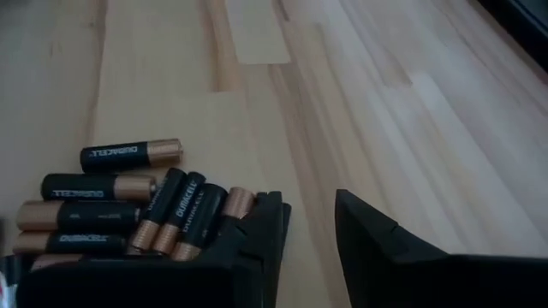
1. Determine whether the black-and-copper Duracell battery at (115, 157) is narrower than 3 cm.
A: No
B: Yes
B: Yes
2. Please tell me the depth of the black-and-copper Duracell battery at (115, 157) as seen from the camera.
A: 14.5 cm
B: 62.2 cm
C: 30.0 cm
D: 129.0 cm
A: 14.5 cm
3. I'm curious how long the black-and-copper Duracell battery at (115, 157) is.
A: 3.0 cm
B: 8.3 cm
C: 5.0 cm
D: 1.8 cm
C: 5.0 cm
